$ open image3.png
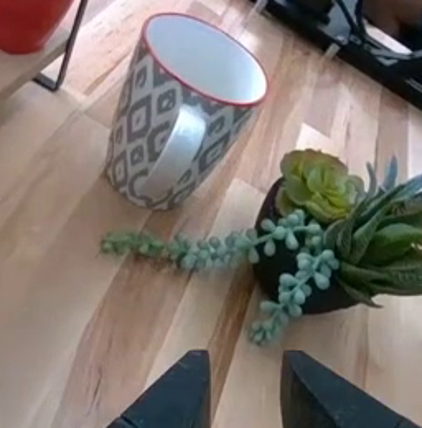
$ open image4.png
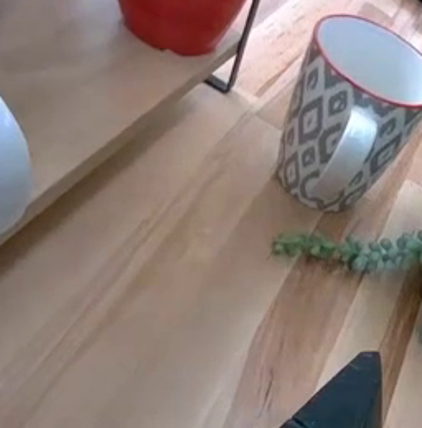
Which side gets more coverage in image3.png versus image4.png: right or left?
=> right
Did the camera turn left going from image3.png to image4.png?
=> yes
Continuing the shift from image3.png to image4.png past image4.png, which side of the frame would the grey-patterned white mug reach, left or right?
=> right
